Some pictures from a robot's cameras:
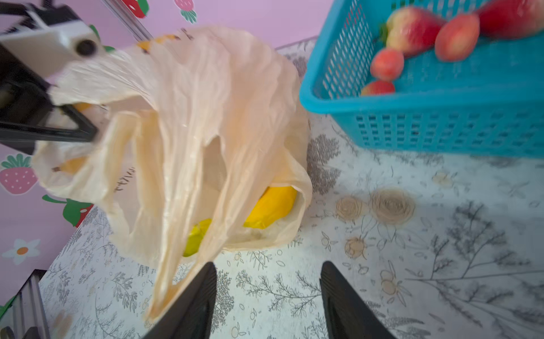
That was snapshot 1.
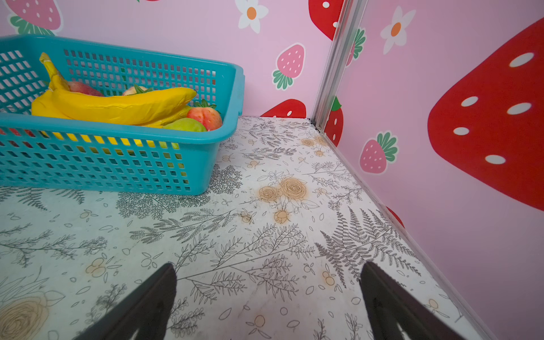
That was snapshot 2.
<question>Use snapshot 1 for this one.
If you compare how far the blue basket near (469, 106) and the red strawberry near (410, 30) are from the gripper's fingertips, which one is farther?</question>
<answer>red strawberry</answer>
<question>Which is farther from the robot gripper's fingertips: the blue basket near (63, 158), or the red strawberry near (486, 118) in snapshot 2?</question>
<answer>red strawberry</answer>
